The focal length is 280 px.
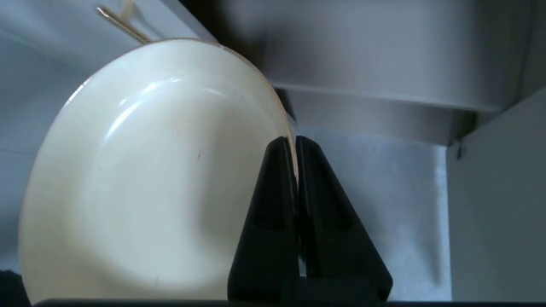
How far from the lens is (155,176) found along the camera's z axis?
0.17m

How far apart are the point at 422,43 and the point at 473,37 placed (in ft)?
0.22

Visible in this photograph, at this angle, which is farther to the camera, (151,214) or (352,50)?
(352,50)

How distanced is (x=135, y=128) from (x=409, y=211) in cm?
77.4

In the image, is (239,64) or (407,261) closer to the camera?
(239,64)

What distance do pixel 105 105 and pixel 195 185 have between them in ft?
0.24

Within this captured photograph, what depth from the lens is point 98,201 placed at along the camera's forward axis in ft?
0.55

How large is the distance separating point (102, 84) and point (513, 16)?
511 mm

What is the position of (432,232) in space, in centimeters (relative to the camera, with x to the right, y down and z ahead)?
(42.7, 21.5, 74.2)

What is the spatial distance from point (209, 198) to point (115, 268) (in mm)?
65

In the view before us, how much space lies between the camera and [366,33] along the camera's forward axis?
1.525 feet

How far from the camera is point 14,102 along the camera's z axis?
1.766 feet

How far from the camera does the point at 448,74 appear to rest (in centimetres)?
41.0

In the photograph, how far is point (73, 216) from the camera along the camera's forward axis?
0.16 meters

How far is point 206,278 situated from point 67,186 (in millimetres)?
97

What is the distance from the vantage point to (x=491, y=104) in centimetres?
38.2

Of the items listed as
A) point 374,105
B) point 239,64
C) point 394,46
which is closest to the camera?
point 239,64

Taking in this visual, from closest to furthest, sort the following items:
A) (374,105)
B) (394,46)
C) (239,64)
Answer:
(239,64) < (394,46) < (374,105)

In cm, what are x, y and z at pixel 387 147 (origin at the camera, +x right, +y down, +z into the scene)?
(33.1, -1.1, 80.4)

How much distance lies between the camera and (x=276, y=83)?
1.650 ft

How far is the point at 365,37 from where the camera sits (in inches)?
18.28

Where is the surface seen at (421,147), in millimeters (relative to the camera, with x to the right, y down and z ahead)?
(410, -13, 771)

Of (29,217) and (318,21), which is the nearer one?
(29,217)
